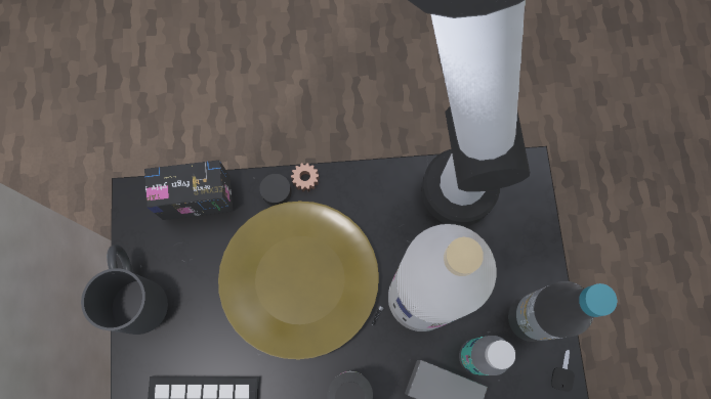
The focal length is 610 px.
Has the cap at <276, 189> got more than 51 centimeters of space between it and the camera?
Yes.
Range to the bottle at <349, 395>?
I'd estimate 60.5 centimeters.
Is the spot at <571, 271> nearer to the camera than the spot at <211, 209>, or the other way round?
Should be the spot at <211, 209>.
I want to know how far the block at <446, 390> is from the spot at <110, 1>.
roughly 155.1 centimeters
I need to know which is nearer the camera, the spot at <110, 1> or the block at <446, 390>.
The block at <446, 390> is the nearer one.
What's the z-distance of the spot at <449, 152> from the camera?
80.2 centimeters from the camera.
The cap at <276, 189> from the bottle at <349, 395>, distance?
I'd say 30.4 centimeters.
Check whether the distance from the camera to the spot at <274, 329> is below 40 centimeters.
No.
